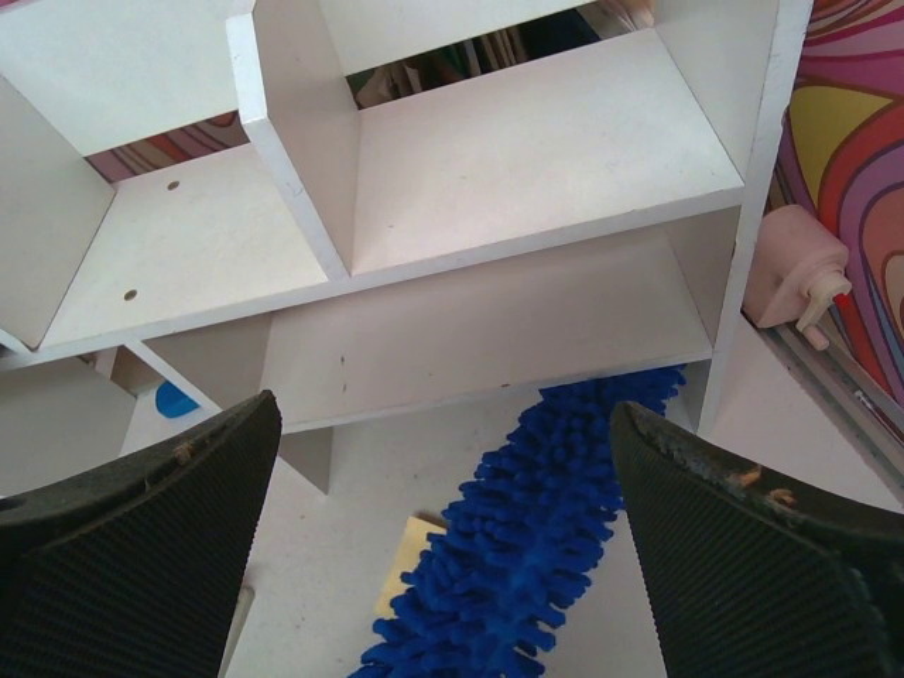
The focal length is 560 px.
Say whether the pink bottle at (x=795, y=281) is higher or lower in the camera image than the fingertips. Higher.
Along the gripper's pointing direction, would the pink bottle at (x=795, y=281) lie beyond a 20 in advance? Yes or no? No.
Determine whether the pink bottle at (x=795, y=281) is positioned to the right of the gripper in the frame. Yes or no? Yes.
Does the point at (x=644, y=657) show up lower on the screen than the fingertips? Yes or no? Yes.
